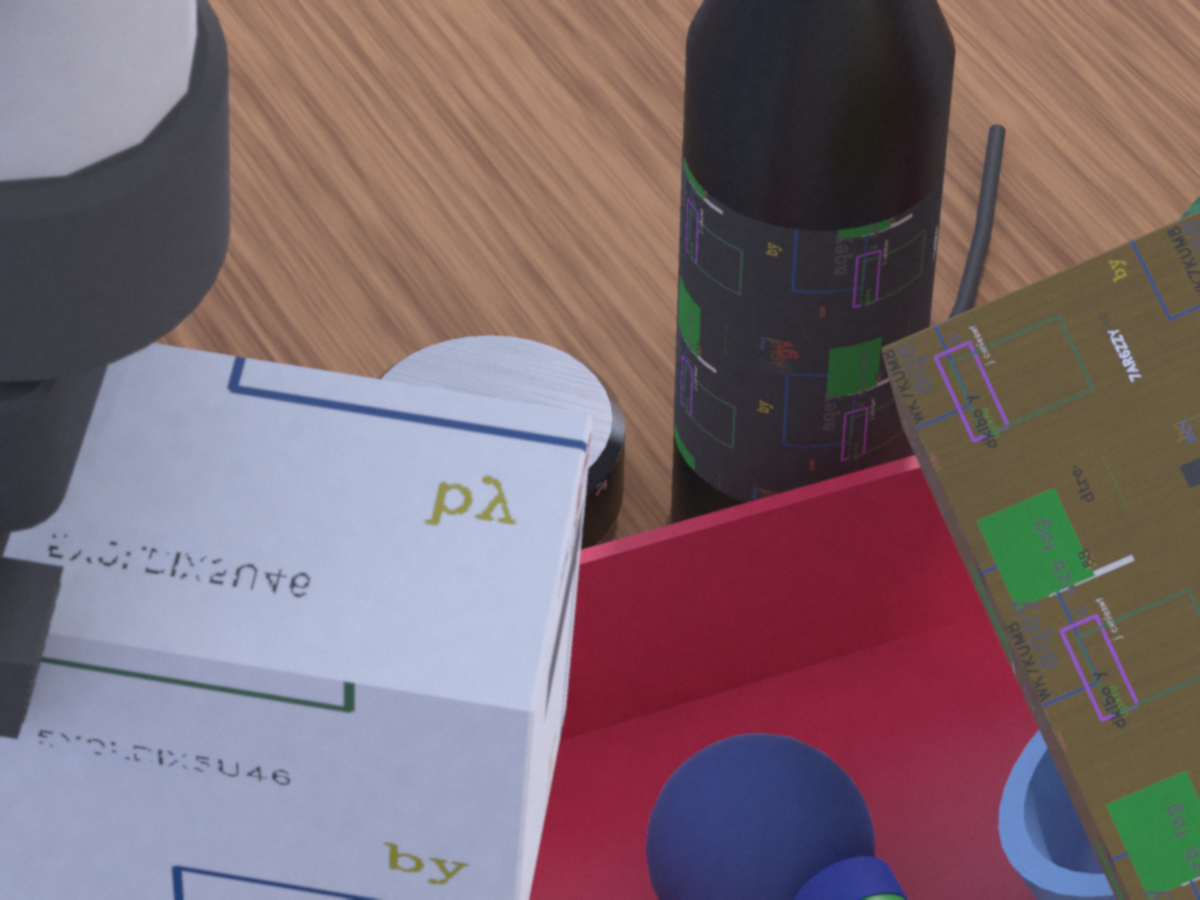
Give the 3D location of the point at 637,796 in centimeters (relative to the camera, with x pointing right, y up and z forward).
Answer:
(1.1, -10.1, 105.5)

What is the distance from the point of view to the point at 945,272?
1.233 meters

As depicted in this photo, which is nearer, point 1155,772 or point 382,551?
point 382,551

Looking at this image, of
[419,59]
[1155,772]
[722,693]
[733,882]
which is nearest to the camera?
[1155,772]

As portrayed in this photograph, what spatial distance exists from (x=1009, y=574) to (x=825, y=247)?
150mm

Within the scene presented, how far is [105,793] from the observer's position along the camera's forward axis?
2.028 ft

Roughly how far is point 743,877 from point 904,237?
0.191 m

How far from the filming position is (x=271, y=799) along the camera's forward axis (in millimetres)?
611

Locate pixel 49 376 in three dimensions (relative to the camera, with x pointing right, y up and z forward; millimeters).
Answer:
(-82, 11, 538)

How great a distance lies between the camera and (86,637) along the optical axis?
0.579 m

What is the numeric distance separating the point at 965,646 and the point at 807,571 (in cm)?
6.6

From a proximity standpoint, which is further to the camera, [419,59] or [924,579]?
[419,59]

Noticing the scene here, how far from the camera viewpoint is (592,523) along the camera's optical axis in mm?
1119

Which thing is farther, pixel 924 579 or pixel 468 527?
pixel 924 579

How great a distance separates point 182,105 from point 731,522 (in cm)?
52.6

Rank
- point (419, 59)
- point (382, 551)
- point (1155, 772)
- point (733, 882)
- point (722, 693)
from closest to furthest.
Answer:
point (382, 551), point (1155, 772), point (733, 882), point (722, 693), point (419, 59)

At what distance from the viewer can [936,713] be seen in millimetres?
1080

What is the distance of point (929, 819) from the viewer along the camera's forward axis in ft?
3.444

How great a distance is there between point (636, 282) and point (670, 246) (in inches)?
0.88

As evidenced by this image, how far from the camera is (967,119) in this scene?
4.246ft

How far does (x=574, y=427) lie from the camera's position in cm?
61.0

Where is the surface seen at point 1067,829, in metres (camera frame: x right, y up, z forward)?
(0.131, -0.106, 1.013)

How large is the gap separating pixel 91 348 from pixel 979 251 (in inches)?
28.59
